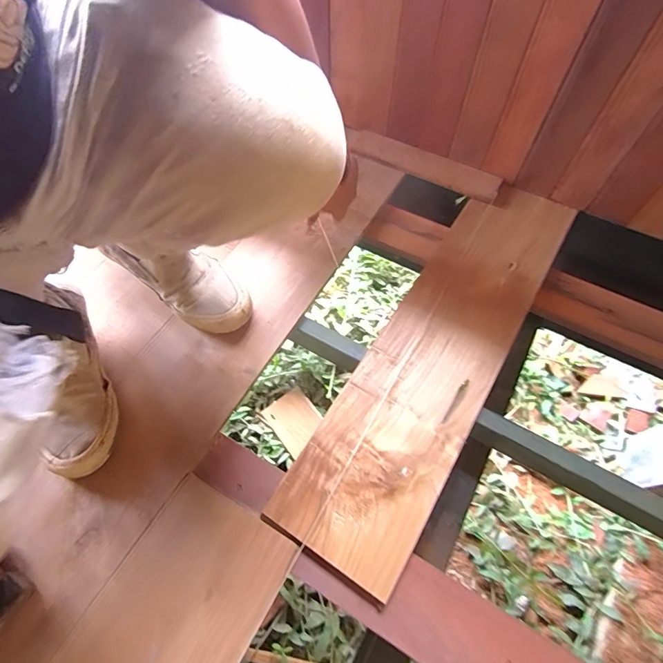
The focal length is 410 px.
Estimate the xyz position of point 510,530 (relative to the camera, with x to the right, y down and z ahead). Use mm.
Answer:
(615, 683, 1397)

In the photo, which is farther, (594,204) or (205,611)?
(594,204)

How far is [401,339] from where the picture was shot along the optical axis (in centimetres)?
61.9

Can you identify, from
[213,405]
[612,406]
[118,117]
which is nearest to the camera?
[118,117]

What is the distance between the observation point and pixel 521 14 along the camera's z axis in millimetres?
569

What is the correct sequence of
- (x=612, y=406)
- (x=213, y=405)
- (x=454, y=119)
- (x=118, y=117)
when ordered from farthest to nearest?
(x=612, y=406) > (x=454, y=119) > (x=213, y=405) > (x=118, y=117)

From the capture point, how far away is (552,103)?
624 millimetres

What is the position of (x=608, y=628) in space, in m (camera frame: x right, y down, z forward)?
(0.845, 0.906, 1.242)

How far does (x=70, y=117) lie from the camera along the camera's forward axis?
0.296 meters

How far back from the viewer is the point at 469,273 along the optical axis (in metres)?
0.674

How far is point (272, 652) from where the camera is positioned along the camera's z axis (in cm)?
118.8

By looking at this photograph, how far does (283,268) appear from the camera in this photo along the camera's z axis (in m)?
0.692

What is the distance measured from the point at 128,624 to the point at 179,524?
0.345 feet

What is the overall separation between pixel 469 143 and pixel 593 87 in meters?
0.216

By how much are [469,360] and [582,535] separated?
1201 mm

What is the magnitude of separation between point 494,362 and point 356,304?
3.469 ft

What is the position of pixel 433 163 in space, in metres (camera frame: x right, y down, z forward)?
(0.200, -0.330, 0.800)

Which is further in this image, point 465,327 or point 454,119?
point 454,119

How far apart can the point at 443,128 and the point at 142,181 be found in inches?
24.89

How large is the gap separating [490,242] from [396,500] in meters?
0.462

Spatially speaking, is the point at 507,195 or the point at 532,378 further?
the point at 532,378

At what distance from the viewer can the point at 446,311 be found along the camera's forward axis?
2.087 ft

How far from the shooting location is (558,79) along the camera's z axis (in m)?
0.597
